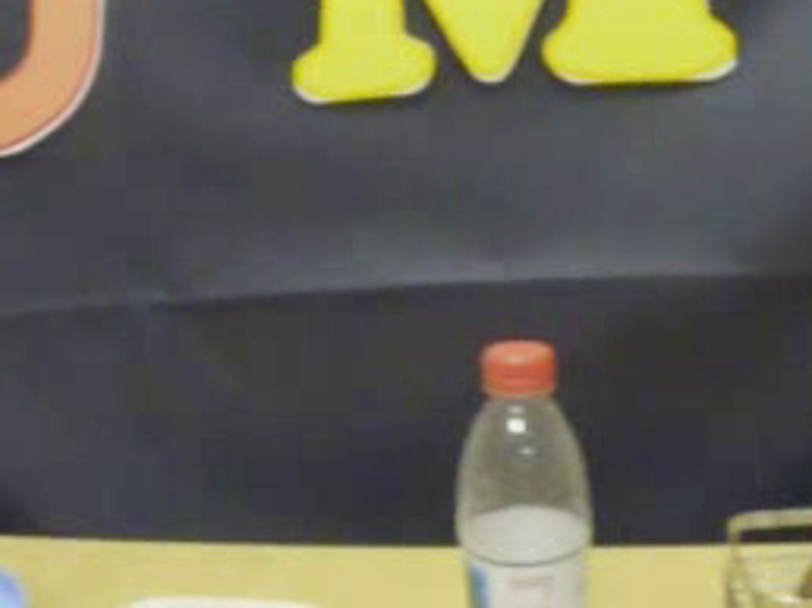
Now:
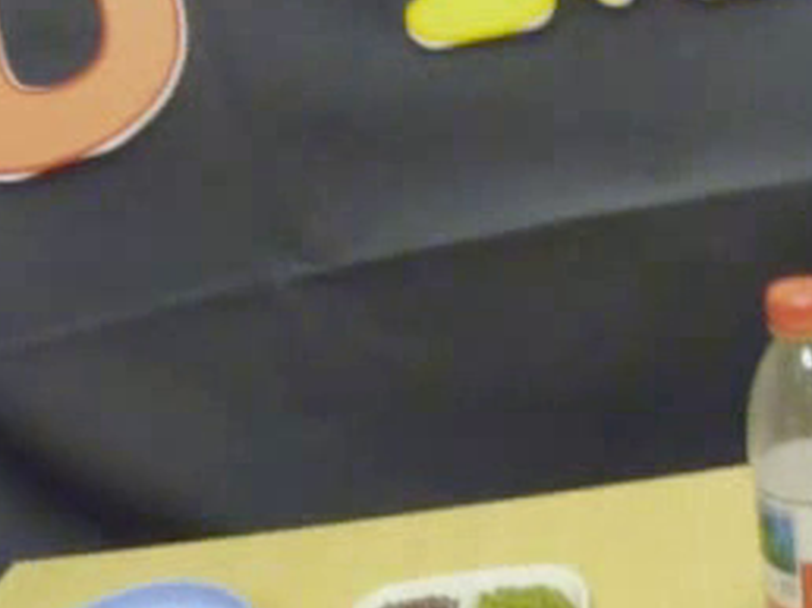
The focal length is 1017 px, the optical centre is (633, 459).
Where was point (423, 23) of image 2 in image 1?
[308, 78]
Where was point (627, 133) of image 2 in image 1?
[481, 208]
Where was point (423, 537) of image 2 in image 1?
[212, 563]
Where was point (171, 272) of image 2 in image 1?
[42, 280]
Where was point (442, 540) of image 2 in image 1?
[226, 568]
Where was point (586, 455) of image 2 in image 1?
[391, 517]
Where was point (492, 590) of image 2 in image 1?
out of view
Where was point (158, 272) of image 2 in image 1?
[31, 278]
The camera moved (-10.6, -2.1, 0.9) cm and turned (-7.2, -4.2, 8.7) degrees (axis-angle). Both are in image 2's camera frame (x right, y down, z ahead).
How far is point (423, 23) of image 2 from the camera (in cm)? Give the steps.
In image 1: (308, 78)
Lens distortion: too large to triangulate
Depth by eye ≈ 72.0 cm
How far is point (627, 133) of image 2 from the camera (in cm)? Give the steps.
In image 1: (481, 208)
Lens distortion: too large to triangulate
Depth by eye ≈ 76.9 cm
